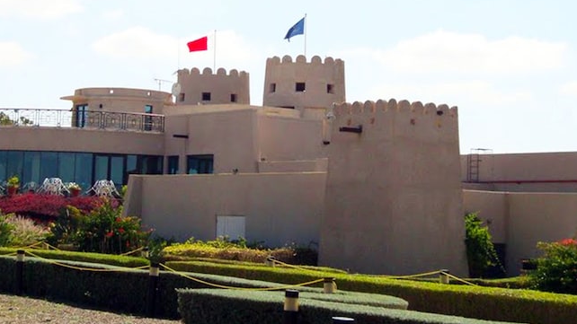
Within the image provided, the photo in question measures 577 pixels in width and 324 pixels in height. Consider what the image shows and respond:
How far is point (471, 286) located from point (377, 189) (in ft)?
25.9

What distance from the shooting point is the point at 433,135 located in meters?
25.1

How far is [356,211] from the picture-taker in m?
25.0

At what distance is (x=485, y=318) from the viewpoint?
1562 centimetres

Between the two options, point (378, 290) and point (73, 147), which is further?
point (73, 147)

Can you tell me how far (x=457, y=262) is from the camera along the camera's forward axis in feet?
81.3

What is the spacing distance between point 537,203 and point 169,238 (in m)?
12.2

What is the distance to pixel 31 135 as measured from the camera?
140ft

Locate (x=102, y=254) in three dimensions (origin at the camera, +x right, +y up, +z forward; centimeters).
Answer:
(-451, -224, 2314)

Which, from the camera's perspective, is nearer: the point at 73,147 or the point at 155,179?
the point at 155,179

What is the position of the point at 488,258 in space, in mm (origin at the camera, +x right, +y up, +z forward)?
(5243, -2552, 25650)

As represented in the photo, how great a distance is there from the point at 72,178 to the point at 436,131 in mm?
22372

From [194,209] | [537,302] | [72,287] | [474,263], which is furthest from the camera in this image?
[194,209]

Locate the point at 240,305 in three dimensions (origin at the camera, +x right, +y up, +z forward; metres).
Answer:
(-0.66, -1.96, 13.12)

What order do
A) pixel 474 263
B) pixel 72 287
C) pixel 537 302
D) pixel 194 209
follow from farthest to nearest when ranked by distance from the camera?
pixel 194 209, pixel 474 263, pixel 72 287, pixel 537 302

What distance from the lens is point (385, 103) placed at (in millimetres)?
25017

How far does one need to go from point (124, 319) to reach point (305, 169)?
671 inches

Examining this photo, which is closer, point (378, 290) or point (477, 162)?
point (378, 290)

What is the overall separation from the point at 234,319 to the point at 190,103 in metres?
34.8

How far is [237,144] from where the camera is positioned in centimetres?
3809

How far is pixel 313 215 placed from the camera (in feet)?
90.7

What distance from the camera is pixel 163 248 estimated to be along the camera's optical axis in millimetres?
25929

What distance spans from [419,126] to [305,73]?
19591 mm
